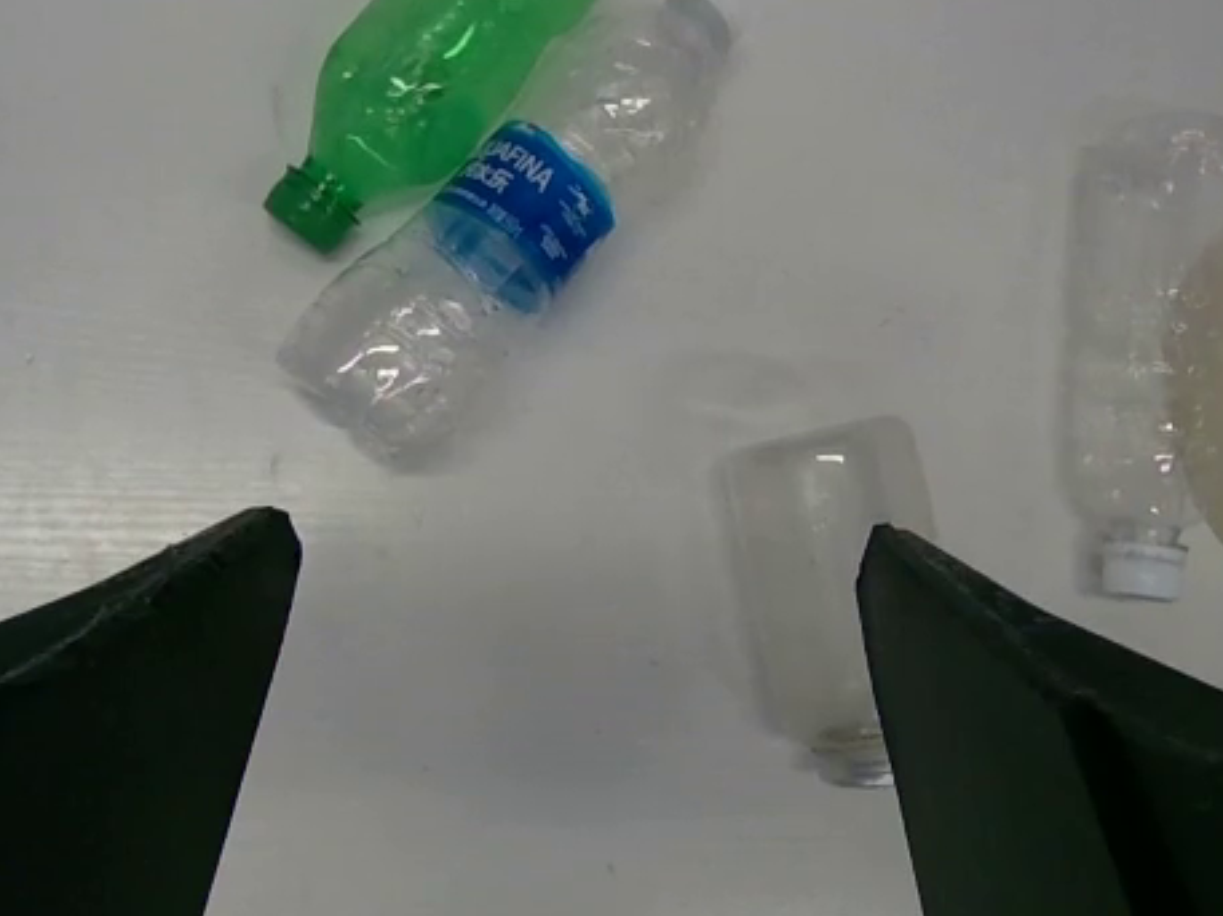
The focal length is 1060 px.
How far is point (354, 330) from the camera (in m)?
0.38
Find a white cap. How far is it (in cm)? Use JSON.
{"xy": [1141, 571], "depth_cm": 42.2}
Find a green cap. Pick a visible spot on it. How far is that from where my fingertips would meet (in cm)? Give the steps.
Where the fingertips would meet: at (572, 537), depth ≈ 14.9 cm
Green cap: at (314, 207), depth ≈ 36.5 cm
Forward = object depth - fingertip depth = 36.5 - 14.9 = 21.6 cm
Right of the fingertips ≈ -9.9 cm
Down from the fingertips ≈ -9.0 cm
Total distance = sqrt(forward^2 + right^2 + down^2) = sqrt(21.6^2 + (-9.9)^2 + (-9.0)^2) = 25.4 cm
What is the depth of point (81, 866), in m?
0.09
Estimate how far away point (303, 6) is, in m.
0.40
